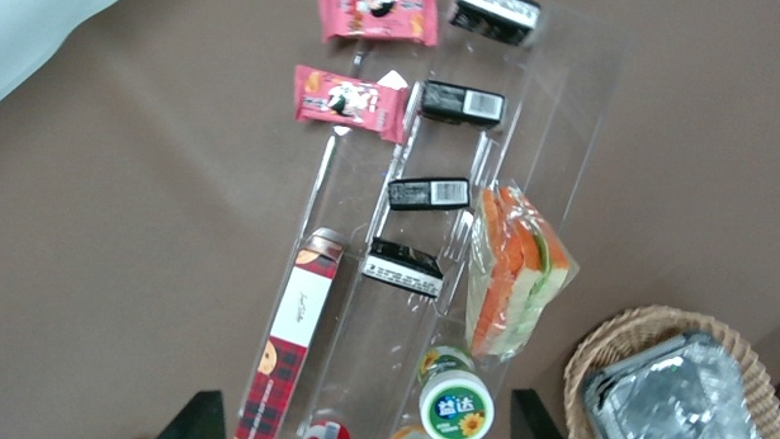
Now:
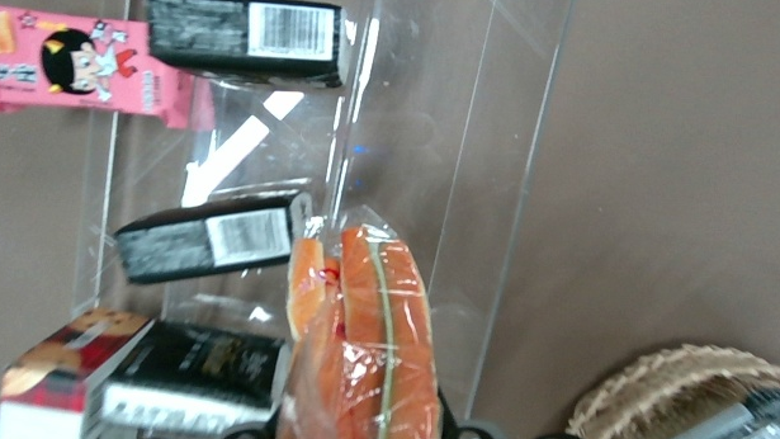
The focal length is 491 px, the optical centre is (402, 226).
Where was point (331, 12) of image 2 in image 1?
[501, 98]
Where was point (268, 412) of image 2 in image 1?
[441, 280]
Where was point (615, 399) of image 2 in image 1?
[606, 331]
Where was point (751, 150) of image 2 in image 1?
[700, 194]
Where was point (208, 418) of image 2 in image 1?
[411, 279]
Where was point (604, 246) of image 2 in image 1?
[608, 241]
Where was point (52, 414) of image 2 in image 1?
[318, 276]
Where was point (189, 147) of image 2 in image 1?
[375, 152]
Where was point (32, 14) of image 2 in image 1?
[331, 75]
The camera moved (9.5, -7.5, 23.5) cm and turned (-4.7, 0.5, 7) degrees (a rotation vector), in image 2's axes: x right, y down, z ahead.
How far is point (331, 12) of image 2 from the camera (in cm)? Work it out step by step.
In image 1: (501, 98)
Lens distortion: small
With the camera's turn undone = (501, 98) rotated by (4.7, -0.5, -7) degrees = (480, 43)
Shift in x = 480 − 331 = 149 px
Pixels from centre = 480 − 402 = 78 px
Depth = (focal length × move right − pixels from centre × move ahead) / shift = (491 × 9.5 − 78 × 23.5) / 149 = (4664.5 − 1833) / 149 = 2831.5 / 149 = 19.0 cm
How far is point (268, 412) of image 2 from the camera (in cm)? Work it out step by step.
In image 1: (441, 280)
Lens distortion: small
With the camera's turn undone = (441, 280) rotated by (4.7, -0.5, -7) degrees = (440, 235)
Shift in y = 235 − 412 = -177 px
Pixels from centre = 235 − 226 = 9 px
Depth = (focal length × move down − pixels from centre × move ahead) / shift = (491 × (-7.5) − 9 × 23.5) / (-177) = (-3682.5 − 211.5) / (-177) = -3894 / (-177) = 22.0 cm
